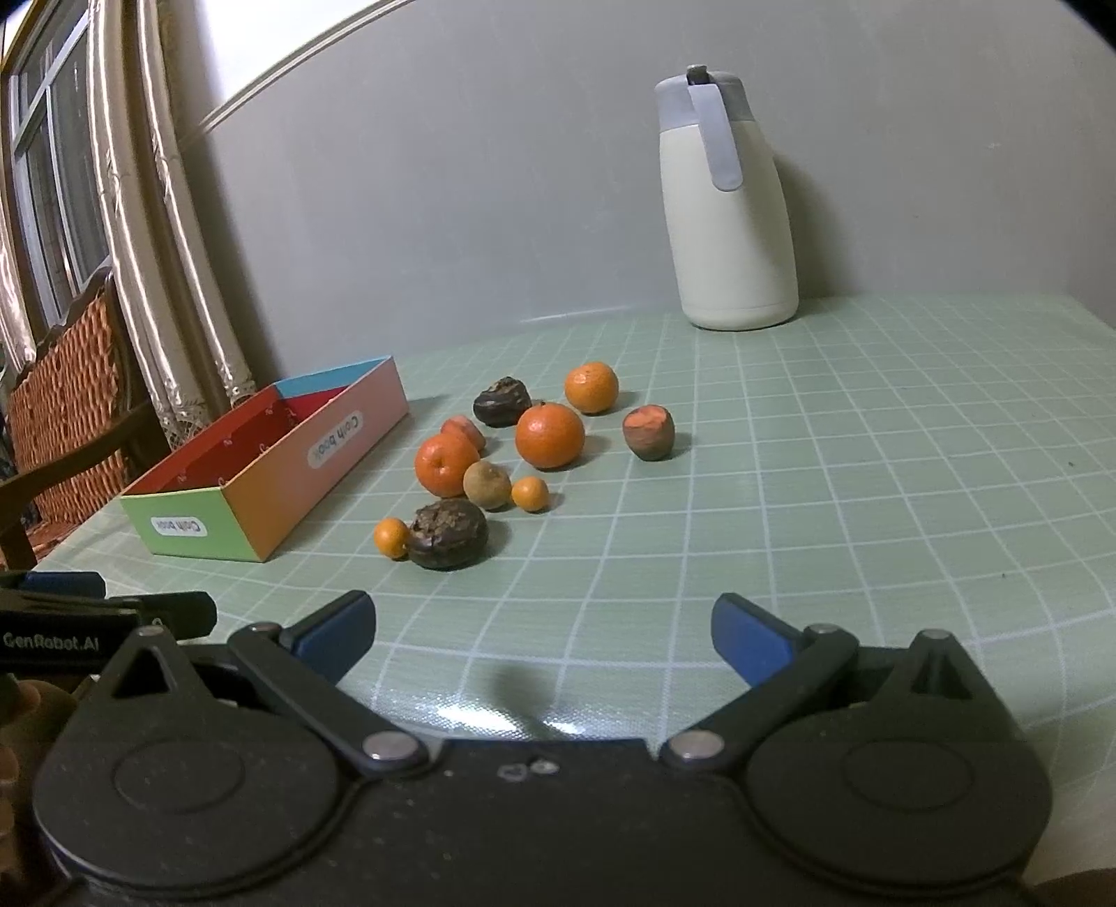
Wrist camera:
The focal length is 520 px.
Q1. If a robot told to pick up whichever of the dark brown wrinkled fruit at pixel 447,530 or the grey lid at pixel 672,93 is on the left grabbed the wrong one, which did it grab?
A1. the grey lid

Q2. Turned a quarter turn clockwise, would the grey lid at pixel 672,93 sit above the dark brown wrinkled fruit at pixel 447,530 in the picture?
A2. no

Q3. If I flick the cardboard box at pixel 242,483 sideways toward whichever left-or-right border of the image is closest, does it go right or left?
A3. left

